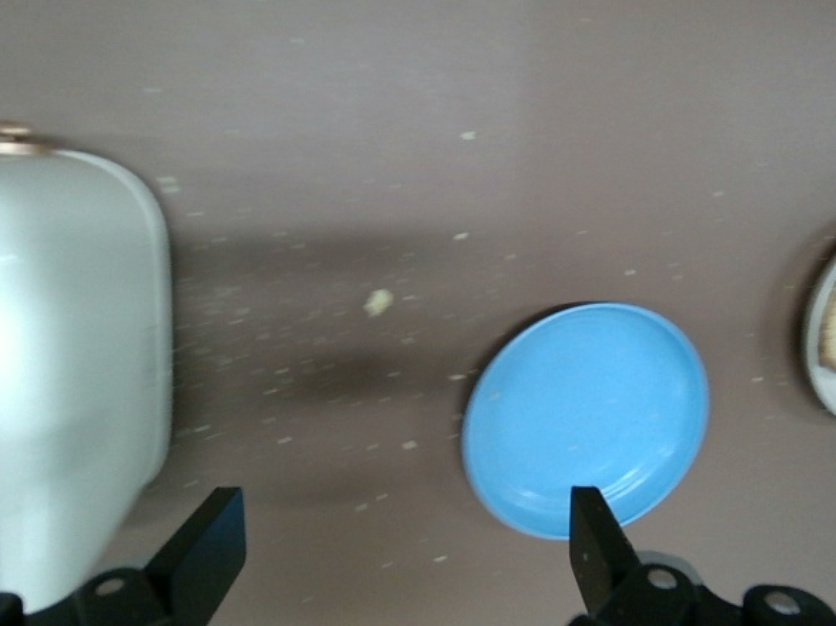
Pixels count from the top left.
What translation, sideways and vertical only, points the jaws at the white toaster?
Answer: left: 151 millimeters, up: 72 millimeters
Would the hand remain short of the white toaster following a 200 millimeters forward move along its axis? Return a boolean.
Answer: false
